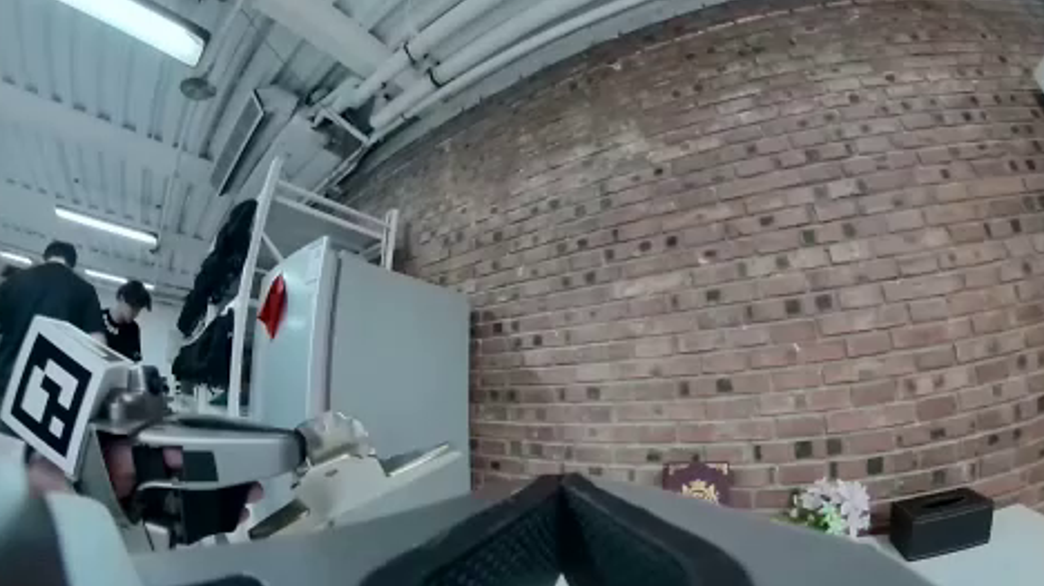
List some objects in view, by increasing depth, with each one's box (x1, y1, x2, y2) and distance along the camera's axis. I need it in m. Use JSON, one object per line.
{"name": "white flower bouquet", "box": [783, 479, 870, 537], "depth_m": 0.489}
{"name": "red cloth", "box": [259, 276, 286, 339], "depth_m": 0.758}
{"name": "white refrigerator", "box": [250, 238, 471, 501], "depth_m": 0.842}
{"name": "white metal rack", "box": [228, 158, 399, 417], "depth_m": 1.180}

